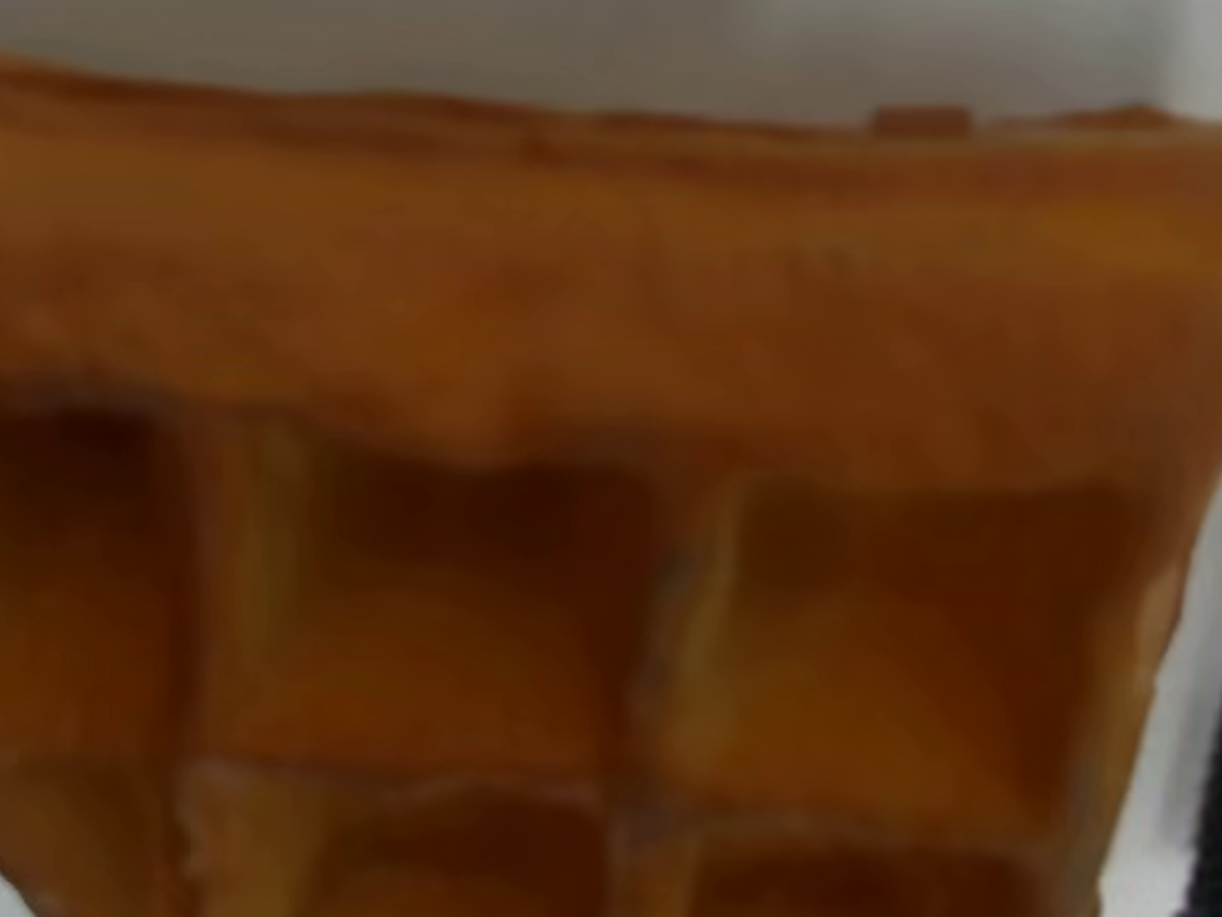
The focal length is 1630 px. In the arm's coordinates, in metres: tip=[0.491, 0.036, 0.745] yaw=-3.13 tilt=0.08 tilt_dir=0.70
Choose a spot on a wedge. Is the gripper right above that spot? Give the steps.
Wedge: pixel (534, 902)
Going straight down, the gripper lands at: (572, 813)
Error right in the picture ~ -0.003 m
Error up in the picture ~ 0.011 m, ignoring height (the point only appears below the landing spot because of the viewpoint)
Picture right, in the arm's axes = (cos(yaw), sin(yaw)) = (cos(-3.13), sin(-3.13)) = (-1.000, -0.012)
Picture up, in the arm's axes = (-sin(yaw), cos(yaw)) = (0.012, -1.000)
Move = error right * picture right + error up * picture up = -0.003 * (-1.000, -0.012) + 0.011 * (0.012, -1.000) = (0.003, -0.011) m
Target = tip + move = (0.491, 0.036) + (0.003, -0.011) = (0.494, 0.025) m
Length of the move = sqrt(0.003**2 + (-0.011)**2) = 0.011 m
Lined up (within 0.02 m)? 0.011 < 0.02, so yes
